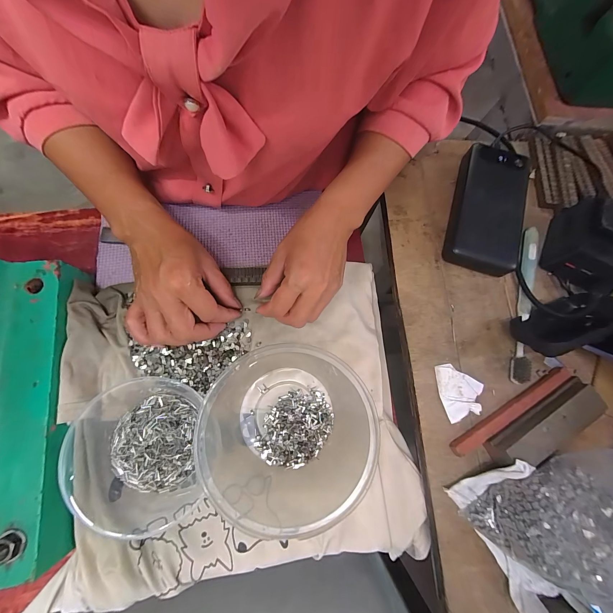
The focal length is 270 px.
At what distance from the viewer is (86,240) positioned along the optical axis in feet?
1.06

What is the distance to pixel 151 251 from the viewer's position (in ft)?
0.81

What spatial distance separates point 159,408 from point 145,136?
236 mm

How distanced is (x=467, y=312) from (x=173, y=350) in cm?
31.7

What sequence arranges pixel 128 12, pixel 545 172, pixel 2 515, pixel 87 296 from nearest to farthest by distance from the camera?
pixel 128 12 → pixel 2 515 → pixel 87 296 → pixel 545 172

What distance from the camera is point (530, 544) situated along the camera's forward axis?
207 mm

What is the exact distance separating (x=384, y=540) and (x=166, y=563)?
204mm

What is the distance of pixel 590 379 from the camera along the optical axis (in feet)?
0.94

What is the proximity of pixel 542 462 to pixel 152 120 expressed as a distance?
410mm

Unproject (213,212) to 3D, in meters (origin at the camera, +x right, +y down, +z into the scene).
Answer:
(-0.115, -0.116, 0.334)

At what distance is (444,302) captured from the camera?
0.30m

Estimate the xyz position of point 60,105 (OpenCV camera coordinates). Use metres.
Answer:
(-0.230, -0.188, 0.253)

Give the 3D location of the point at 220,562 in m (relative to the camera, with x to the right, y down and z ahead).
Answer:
(-0.081, 0.239, 0.253)

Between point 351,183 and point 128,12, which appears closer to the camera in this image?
point 128,12

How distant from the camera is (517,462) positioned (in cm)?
22.7

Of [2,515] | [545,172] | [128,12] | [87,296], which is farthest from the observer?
[545,172]

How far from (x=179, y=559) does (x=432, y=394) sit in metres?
0.28

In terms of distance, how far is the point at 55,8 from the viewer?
133mm

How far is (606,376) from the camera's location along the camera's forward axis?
28.7 centimetres

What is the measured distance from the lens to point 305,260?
0.798 ft

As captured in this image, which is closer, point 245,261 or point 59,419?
point 59,419

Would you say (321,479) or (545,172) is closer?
(321,479)

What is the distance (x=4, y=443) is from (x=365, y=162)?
39.2cm
